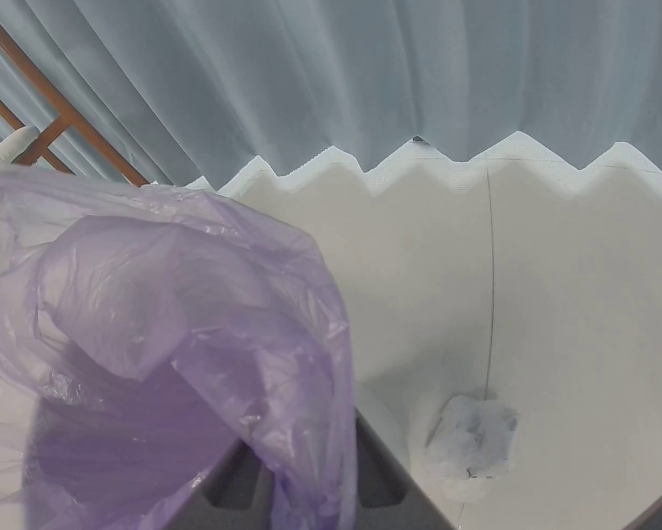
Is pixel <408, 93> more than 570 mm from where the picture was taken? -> No
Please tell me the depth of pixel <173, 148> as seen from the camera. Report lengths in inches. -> 23.8 in
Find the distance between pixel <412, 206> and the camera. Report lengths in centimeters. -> 46.5 cm
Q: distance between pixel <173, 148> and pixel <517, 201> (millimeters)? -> 751 mm
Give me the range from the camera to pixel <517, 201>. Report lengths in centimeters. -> 40.4 cm
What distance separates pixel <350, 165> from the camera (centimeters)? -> 57.0 cm
